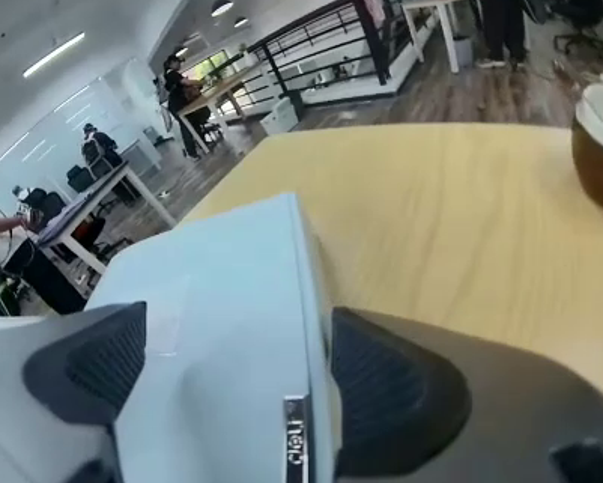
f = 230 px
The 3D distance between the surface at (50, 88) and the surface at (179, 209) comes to 4.07m.
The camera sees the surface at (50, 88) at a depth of 1.86m.
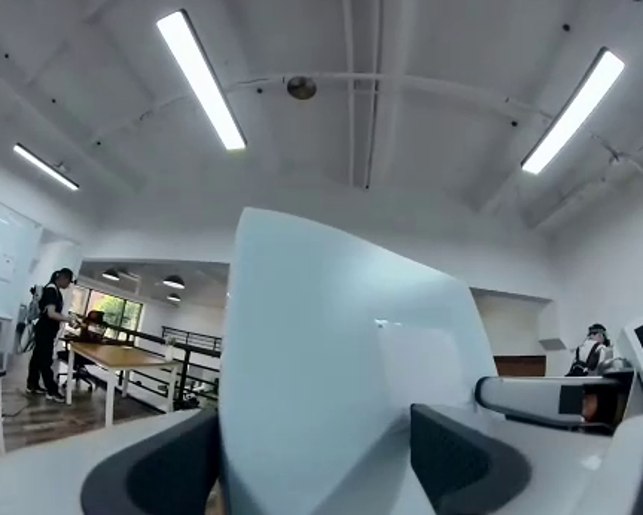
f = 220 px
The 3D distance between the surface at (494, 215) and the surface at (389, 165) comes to 1.74m.
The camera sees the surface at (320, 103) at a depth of 2.30m.
